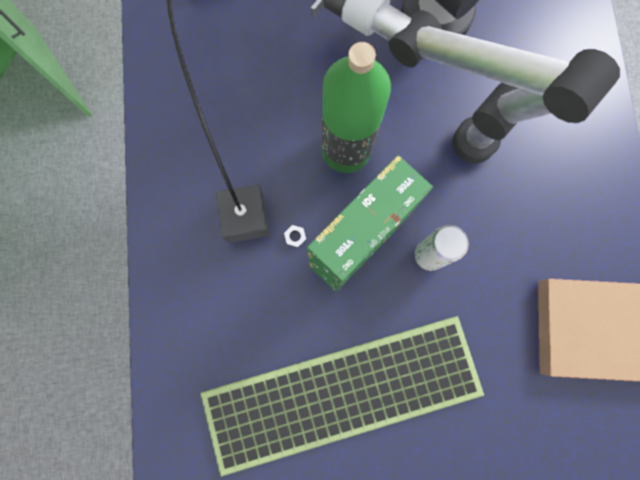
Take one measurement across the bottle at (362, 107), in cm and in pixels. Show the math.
Physical size ≈ 8.1 cm
Edge pixels: (323, 106), (385, 108)
Apparent size = √((385 - 323)² + (108 - 106)²) = 62 px
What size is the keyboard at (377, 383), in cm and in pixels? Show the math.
Physical size ≈ 43.0 cm
Edge pixels: (211, 434), (470, 356)
Apparent size = √((470 - 211)² + (434 - 356)²) = 270 px
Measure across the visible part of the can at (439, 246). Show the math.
Physical size ≈ 5.0 cm
Edge pixels: (433, 232), (448, 263)
Apparent size = √((448 - 433)² + (263 - 232)²) = 34 px
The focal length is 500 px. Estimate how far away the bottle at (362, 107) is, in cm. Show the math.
Depth = focal length × physical size / apparent size = 500 × 8.1 / 62 = 65.3 cm
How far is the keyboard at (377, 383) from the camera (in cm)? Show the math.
Depth = focal length × physical size / apparent size = 500 × 43.0 / 270 = 79.6 cm
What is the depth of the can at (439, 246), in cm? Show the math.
Depth = focal length × physical size / apparent size = 500 × 5.0 / 34 = 73.5 cm
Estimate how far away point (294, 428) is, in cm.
77.8
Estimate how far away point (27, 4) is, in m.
1.948
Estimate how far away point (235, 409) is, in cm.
78.2
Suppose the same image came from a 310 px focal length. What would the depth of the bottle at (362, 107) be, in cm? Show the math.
Depth = focal length × physical size / apparent size = 310 × 8.1 / 62 = 40.5 cm
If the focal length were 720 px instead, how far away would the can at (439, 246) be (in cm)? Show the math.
Depth = focal length × physical size / apparent size = 720 × 5.0 / 34 = 105.9 cm
